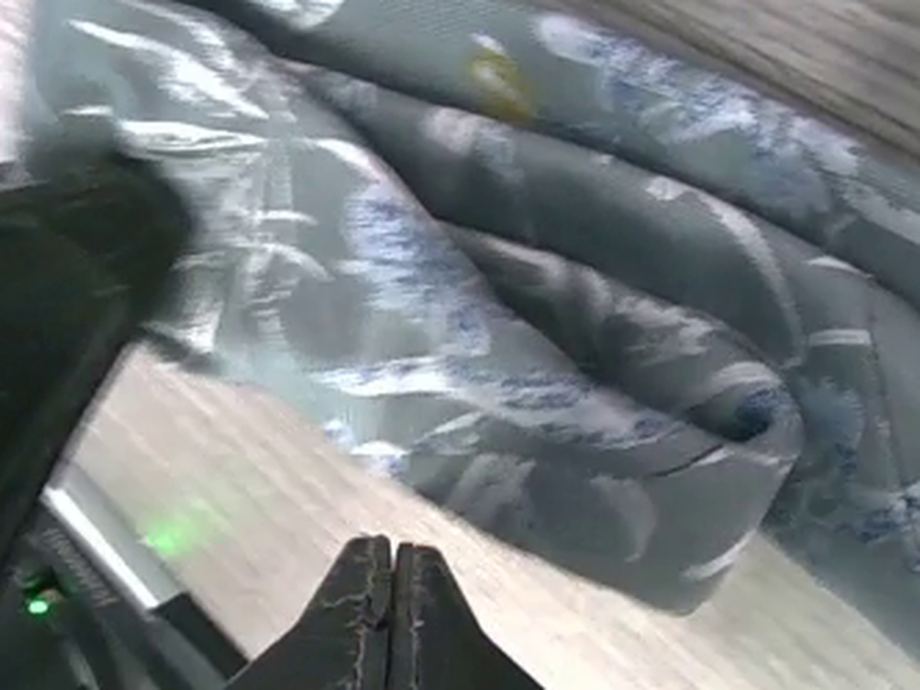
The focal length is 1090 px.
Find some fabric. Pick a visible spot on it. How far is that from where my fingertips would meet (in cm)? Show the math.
Where the fingertips would meet: at (396, 562), depth ≈ 14.9 cm
Fabric: at (638, 314), depth ≈ 11.1 cm
Ahead = object depth - fingertip depth = 11.1 - 14.9 = -3.8 cm
Right of the fingertips ≈ 2.5 cm
Down from the fingertips ≈ -3.0 cm
Distance = √(ahead² + right² + down²) = √((-3.8)² + 2.5² + (-3.0)²) = 5.4 cm
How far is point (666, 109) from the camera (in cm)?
10.7
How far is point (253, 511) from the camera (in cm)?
22.9
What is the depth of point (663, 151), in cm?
10.9
